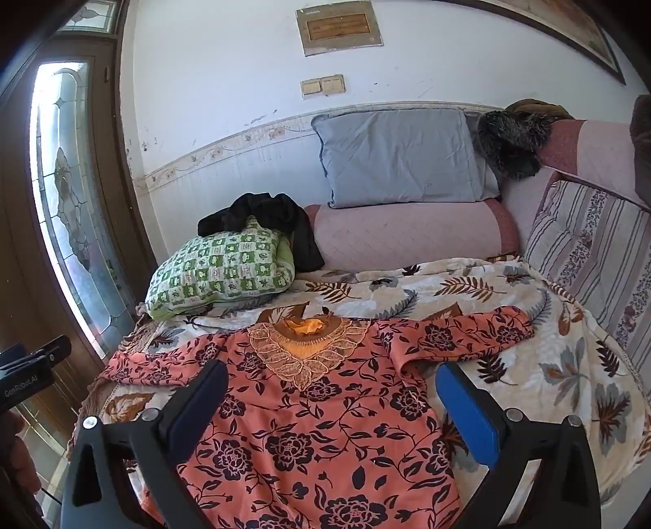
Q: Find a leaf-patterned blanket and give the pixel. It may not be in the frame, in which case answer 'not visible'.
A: (529, 366)
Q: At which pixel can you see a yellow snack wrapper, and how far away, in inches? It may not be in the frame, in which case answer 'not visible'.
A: not visible
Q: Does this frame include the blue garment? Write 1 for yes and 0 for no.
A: 0
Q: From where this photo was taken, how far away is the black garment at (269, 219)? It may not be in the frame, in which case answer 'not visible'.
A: Seen from the camera, the black garment at (269, 219) lies at a depth of 31.2in.
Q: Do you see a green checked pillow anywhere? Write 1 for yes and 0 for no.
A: 1
